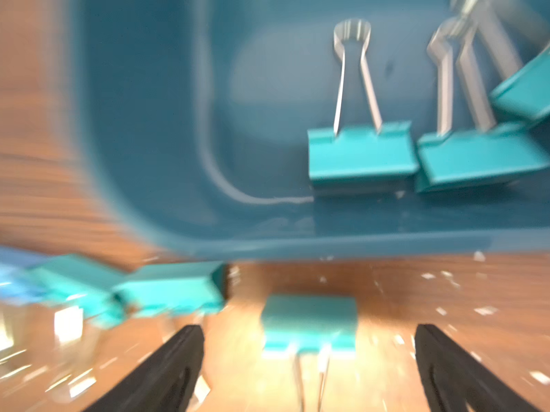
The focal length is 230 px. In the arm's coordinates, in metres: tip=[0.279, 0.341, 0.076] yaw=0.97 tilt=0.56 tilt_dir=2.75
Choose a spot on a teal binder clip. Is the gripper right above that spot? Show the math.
Teal binder clip: at (363, 152)
Going straight down, the gripper lands at: (304, 308)
Offset right in the image ~ 0.031 m
Offset up in the image ~ 0.080 m
Image right, in the arm's axes = (cos(yaw), sin(yaw)) = (cos(0.97), sin(0.97)) = (0.565, 0.825)
Image up, in the arm's axes = (-sin(yaw), cos(yaw)) = (-0.825, 0.565)
Move = offset right * image right + offset up * image up = 0.031 * (0.565, 0.825) + 0.080 * (-0.825, 0.565) = (-0.048, 0.071) m
New position = tip + move = (0.279, 0.341) + (-0.048, 0.071) = (0.231, 0.412) m
Distance to move = sqrt((-0.048)**2 + 0.071**2) = 0.086 m
Lined up (within 0.02 m)? 0.086 >= 0.02, so no
